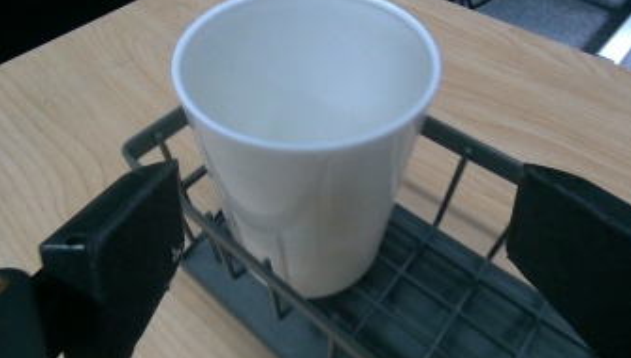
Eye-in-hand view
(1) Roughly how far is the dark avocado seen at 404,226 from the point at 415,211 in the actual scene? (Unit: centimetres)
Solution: no dark avocado in this image
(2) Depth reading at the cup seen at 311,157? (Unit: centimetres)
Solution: 9.4
